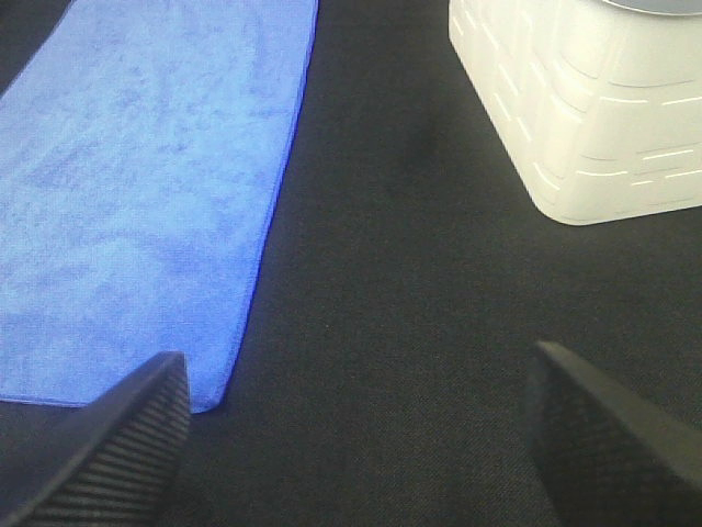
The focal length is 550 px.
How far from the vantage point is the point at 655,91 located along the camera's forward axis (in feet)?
1.066

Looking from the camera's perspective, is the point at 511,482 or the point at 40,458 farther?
the point at 511,482

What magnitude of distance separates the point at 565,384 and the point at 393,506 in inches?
9.98

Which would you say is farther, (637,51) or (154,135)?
(154,135)

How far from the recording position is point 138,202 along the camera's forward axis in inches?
18.58

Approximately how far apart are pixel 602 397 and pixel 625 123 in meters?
0.302

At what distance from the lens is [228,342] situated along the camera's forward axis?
388 millimetres

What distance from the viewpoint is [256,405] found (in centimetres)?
35.9

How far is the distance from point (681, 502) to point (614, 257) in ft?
1.252

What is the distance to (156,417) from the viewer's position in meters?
0.101

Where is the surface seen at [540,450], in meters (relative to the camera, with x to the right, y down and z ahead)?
(0.038, 0.042, 0.112)

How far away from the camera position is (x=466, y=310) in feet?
1.294

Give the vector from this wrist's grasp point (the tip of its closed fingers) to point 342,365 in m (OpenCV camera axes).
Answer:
(-0.006, 0.051, 0.253)

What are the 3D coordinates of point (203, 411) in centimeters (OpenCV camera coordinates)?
(-9.6, 10.8, 35.8)

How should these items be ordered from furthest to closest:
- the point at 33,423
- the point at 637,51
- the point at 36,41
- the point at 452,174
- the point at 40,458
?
the point at 36,41
the point at 452,174
the point at 33,423
the point at 637,51
the point at 40,458

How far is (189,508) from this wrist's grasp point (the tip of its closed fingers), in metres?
0.256

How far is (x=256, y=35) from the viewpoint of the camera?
617 mm

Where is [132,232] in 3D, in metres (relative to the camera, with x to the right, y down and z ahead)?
(-0.180, -0.010, 0.452)

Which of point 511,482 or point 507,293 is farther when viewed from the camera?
point 507,293

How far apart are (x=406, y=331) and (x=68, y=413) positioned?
23.0 cm

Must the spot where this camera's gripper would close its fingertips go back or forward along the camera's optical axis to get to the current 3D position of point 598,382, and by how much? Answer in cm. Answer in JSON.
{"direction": "back", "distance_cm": 2.3}

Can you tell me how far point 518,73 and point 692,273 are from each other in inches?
7.70

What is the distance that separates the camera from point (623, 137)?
355 millimetres

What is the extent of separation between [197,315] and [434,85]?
0.324m

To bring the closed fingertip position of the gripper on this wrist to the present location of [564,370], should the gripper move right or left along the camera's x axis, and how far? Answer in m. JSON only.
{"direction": "right", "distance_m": 0.039}

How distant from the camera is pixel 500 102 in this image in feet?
1.575

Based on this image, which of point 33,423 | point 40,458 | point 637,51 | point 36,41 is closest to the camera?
point 40,458
